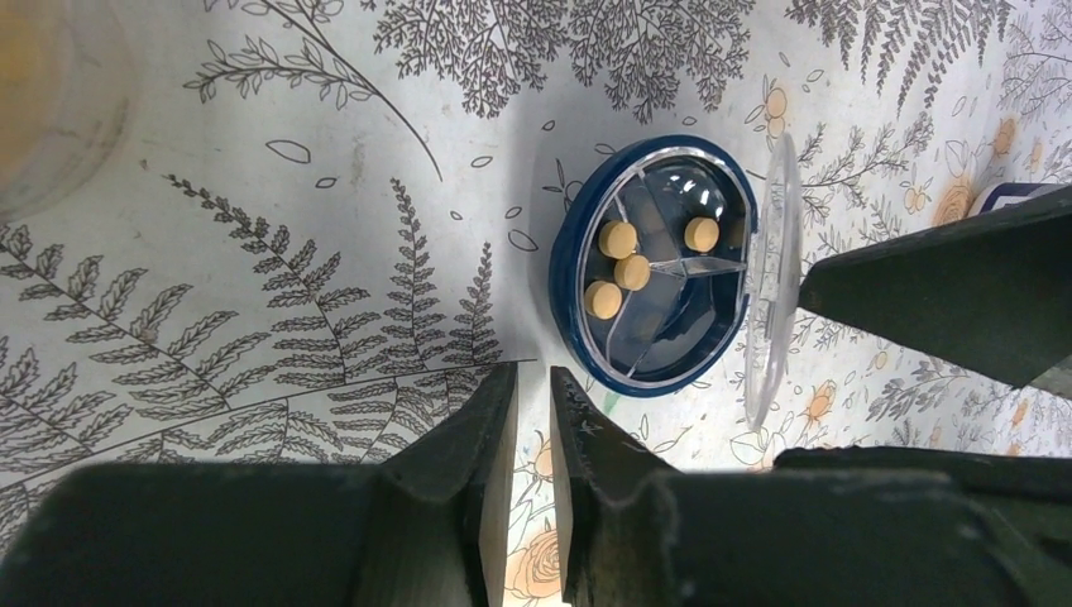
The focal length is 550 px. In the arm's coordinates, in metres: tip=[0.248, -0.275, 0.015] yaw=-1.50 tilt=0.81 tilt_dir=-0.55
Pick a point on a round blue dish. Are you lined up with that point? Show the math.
Round blue dish: at (671, 180)
Where the gripper would land if lowered vertically: (519, 371)
Offset right in the picture: about 0.043 m
Offset up in the picture: about 0.053 m
Picture right, in the arm's axes = (cos(yaw), sin(yaw)) = (cos(-1.50), sin(-1.50)) = (0.071, -0.997)
Picture up, in the arm's axes = (-sin(yaw), cos(yaw)) = (0.997, 0.071)
Move = offset right * picture right + offset up * picture up = 0.043 * (0.071, -0.997) + 0.053 * (0.997, 0.071) = (0.056, -0.039) m
New position = tip + move = (0.248, -0.275) + (0.056, -0.039) = (0.304, -0.314) m
Distance to move = sqrt(0.056^2 + (-0.039)^2) = 0.068 m
Lined up (within 0.02 m)? 0.068 >= 0.02, so no
